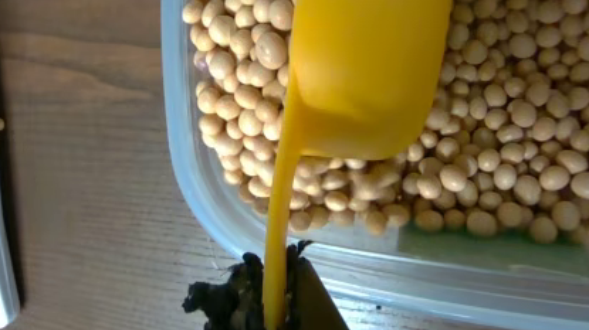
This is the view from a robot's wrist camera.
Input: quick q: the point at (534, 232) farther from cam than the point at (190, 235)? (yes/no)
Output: No
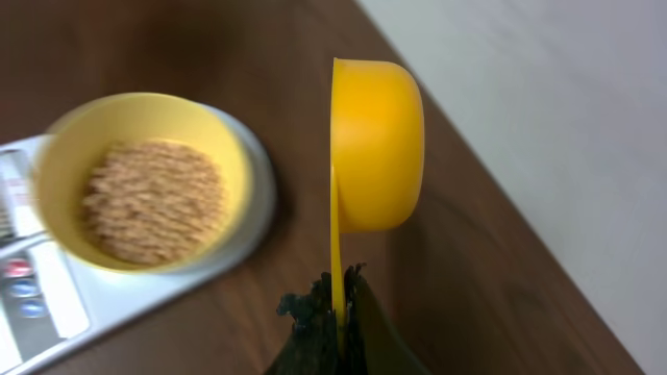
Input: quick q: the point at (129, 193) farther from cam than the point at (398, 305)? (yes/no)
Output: No
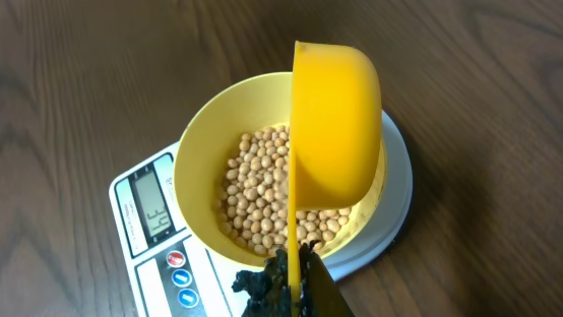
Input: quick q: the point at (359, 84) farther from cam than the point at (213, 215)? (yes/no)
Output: No
